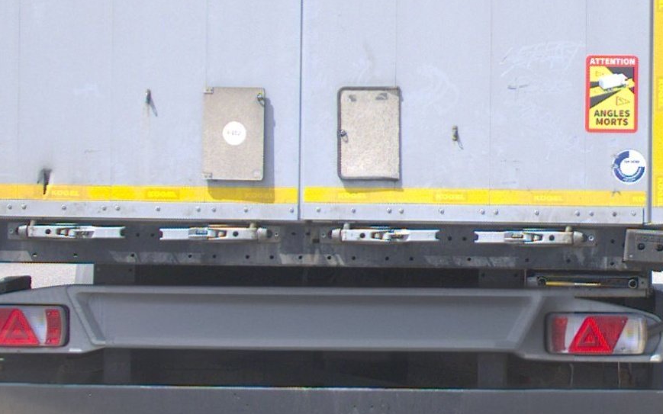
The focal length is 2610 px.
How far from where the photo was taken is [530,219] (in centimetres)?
857

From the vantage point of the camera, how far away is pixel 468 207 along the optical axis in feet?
27.8

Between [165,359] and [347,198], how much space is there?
0.98 meters

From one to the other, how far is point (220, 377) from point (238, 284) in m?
1.51

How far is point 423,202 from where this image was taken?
8487 millimetres

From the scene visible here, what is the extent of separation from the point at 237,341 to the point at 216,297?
172cm

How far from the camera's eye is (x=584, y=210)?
8.45m

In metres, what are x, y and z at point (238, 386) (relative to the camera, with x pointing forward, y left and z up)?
(9.69, 0.34, -0.66)

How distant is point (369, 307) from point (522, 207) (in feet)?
18.8

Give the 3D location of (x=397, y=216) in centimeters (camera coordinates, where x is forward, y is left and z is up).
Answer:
(851, -21, -3)

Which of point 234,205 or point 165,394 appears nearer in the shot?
point 234,205

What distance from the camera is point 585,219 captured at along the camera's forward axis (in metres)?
8.49

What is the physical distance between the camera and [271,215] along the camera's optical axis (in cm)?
855

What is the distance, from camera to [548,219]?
8545 mm

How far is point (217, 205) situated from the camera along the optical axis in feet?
28.1

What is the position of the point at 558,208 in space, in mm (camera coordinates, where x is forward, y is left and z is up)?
(8451, -737, -4)

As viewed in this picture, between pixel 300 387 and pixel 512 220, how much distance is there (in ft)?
3.71

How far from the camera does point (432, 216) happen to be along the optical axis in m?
8.48

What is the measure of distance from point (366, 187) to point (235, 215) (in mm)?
504
